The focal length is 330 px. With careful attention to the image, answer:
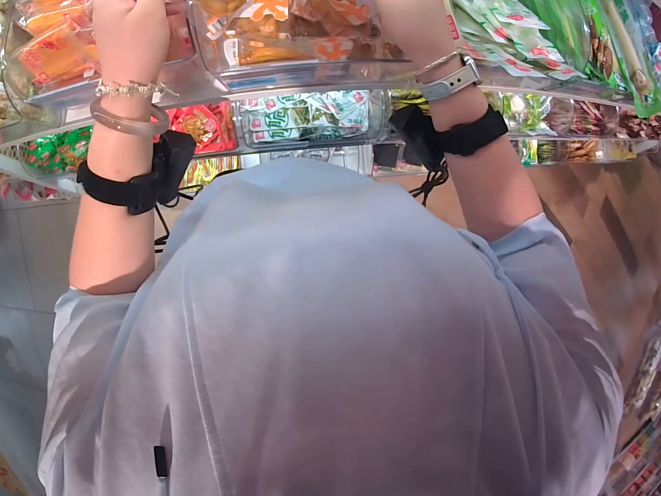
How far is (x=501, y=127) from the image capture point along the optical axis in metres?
0.248

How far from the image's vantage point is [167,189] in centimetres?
27.3

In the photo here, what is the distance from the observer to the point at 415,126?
286 mm

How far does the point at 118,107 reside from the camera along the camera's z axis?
17.2cm

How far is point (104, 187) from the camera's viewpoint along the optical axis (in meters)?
0.201

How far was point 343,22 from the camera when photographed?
0.302 meters

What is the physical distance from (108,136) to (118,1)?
0.324 feet

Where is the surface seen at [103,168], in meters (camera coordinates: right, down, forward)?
(-0.165, -0.054, 0.195)

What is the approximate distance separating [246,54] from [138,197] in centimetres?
18.0

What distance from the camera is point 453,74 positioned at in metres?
0.223

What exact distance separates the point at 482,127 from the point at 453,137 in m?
0.029

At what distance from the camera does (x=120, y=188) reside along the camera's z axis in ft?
0.689

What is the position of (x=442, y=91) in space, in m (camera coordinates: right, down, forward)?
(0.094, -0.119, 0.232)

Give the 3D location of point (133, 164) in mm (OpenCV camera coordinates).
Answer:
(-143, -58, 205)

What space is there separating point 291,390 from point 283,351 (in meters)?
0.023

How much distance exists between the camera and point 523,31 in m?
0.327
